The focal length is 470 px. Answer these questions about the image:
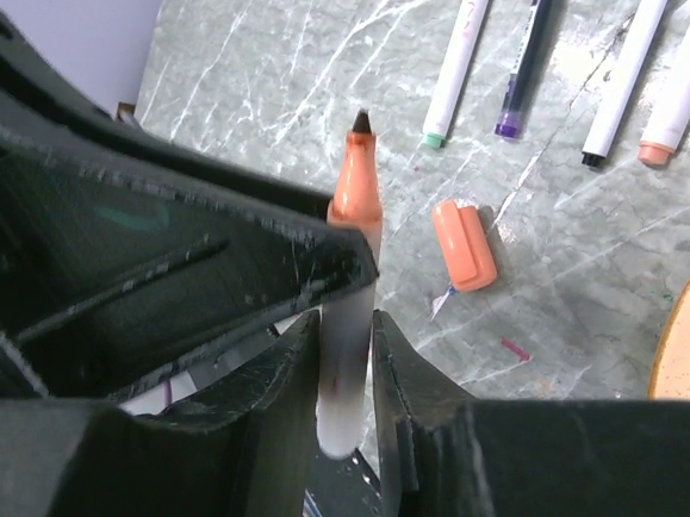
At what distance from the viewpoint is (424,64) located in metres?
0.268

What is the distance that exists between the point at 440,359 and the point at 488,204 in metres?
0.089

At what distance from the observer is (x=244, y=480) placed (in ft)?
0.226

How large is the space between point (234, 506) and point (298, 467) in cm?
5.8

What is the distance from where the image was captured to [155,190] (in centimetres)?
10.5

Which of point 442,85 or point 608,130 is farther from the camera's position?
point 442,85

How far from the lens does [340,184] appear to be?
0.381 ft

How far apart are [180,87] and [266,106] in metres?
0.174

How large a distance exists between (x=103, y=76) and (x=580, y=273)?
0.610 meters

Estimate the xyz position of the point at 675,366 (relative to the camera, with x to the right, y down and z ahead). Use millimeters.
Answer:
(115, 37, 157)

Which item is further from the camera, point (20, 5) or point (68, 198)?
point (20, 5)

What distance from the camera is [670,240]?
0.586ft

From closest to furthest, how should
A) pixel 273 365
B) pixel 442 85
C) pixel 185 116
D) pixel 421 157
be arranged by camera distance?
pixel 273 365 < pixel 442 85 < pixel 421 157 < pixel 185 116

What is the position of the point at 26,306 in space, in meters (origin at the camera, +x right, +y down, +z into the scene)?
(-0.073, 0.011, 0.108)

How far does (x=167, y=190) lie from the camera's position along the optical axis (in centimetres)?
10.5

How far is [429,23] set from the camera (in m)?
0.266

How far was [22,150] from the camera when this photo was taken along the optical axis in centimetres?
9.6

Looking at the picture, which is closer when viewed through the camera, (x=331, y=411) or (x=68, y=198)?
(x=68, y=198)

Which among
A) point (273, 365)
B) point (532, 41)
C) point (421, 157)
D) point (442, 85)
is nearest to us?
point (273, 365)

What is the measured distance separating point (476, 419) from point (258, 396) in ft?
0.182

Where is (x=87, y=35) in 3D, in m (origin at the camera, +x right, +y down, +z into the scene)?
(-0.301, -0.261, 0.556)

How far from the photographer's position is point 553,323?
0.212 meters

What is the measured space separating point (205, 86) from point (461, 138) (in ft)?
1.017
